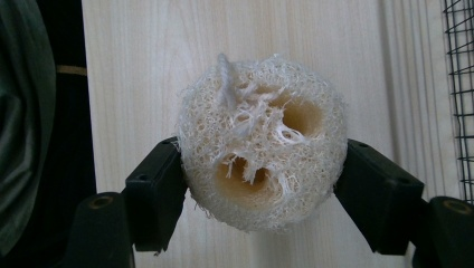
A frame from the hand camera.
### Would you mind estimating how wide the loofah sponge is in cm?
approximately 4.9 centimeters

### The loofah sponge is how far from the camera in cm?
approximately 6.9 centimeters

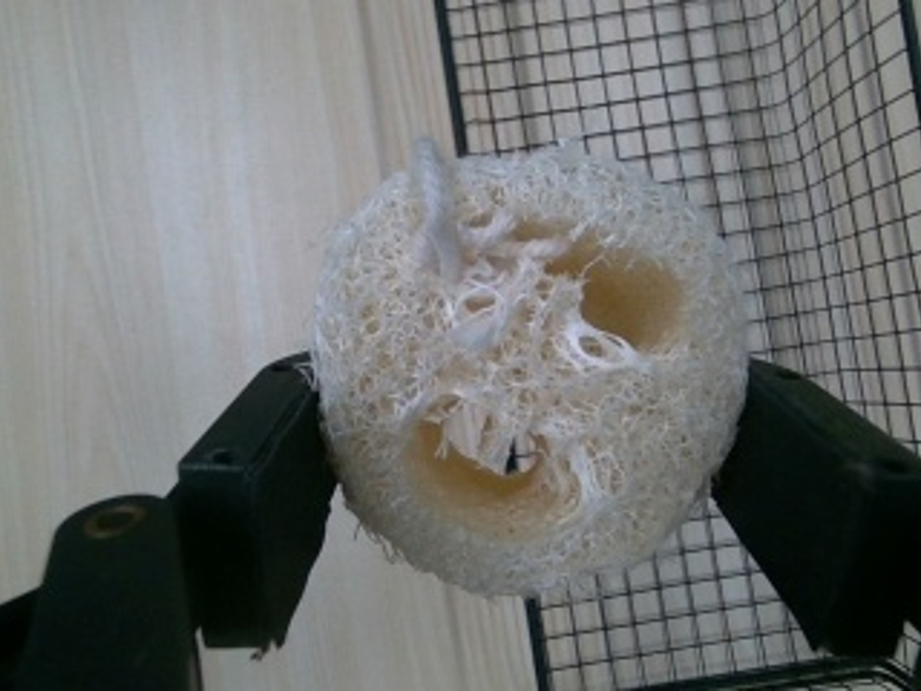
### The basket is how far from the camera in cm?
approximately 27.0 centimeters

